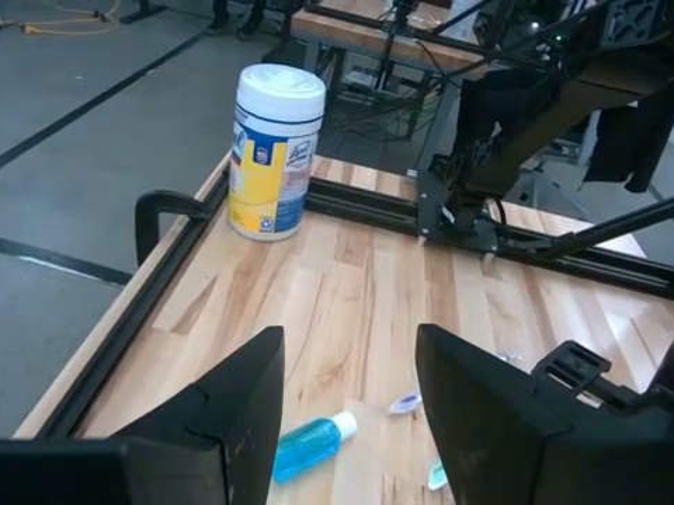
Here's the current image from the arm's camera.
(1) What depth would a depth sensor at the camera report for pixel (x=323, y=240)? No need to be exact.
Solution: Looking through the camera, pixel (x=323, y=240) is about 663 millimetres away.
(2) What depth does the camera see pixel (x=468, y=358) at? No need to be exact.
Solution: Measured from the camera, pixel (x=468, y=358) is 84 millimetres away.
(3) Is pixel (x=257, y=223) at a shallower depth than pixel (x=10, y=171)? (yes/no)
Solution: Yes
